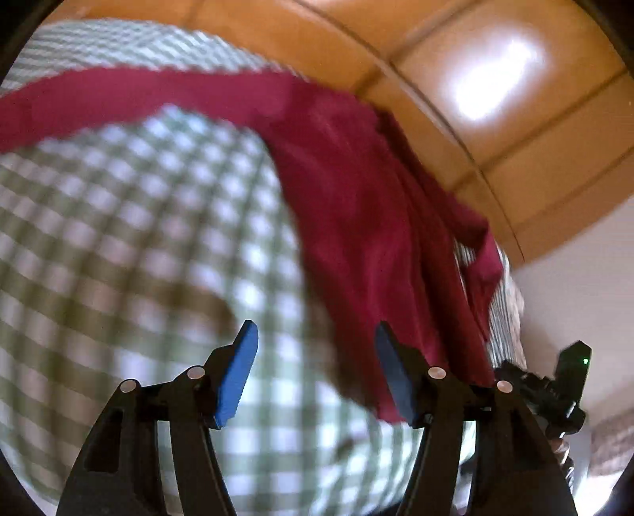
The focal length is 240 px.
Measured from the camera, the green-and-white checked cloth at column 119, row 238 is 110 millimetres away.
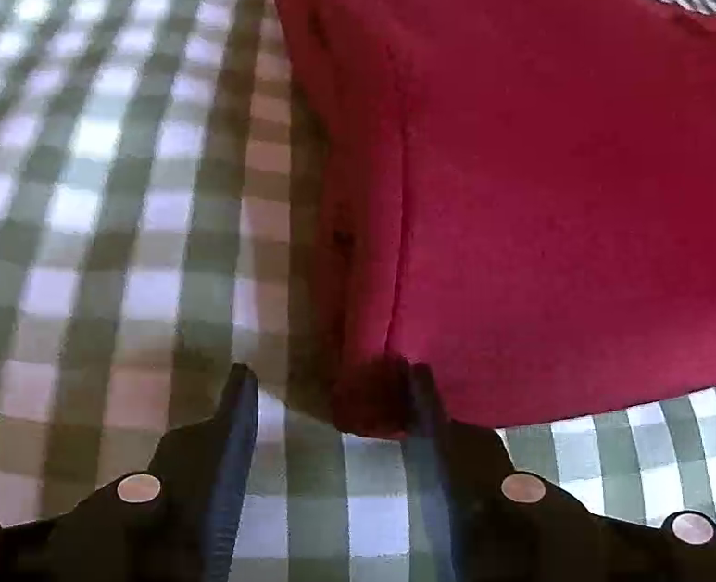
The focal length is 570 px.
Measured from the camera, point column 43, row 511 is 106 millimetres away.
